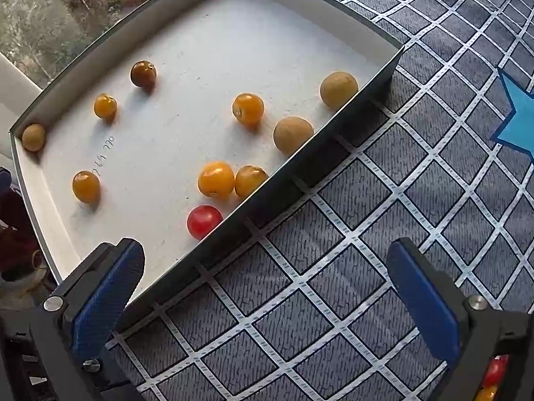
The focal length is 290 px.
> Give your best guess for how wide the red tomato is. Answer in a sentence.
I'd put it at 22 millimeters.
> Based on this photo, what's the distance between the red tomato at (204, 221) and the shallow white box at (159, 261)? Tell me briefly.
Approximately 48 millimeters.
